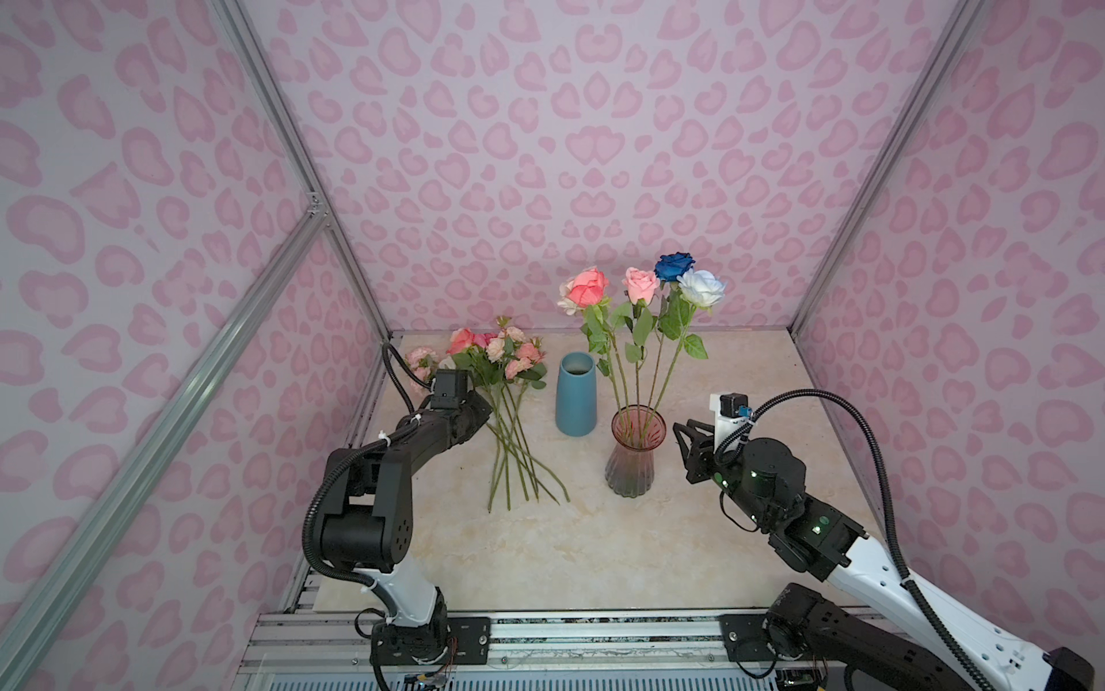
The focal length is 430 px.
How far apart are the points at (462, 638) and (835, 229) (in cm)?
118.3
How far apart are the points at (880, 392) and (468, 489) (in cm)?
93.7
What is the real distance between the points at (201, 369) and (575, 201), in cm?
75.9
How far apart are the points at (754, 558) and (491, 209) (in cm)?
92.5
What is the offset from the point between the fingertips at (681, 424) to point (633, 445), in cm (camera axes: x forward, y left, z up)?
1.4, 7.9, -3.9
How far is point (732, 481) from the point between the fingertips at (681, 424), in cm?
14.6
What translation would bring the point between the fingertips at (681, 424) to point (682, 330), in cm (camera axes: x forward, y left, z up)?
-1.9, 0.4, 15.9
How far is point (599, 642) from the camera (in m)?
0.758
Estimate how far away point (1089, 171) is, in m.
0.573
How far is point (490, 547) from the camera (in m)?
0.856
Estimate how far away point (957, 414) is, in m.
0.769
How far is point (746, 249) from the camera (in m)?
1.073
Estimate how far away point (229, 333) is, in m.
0.688
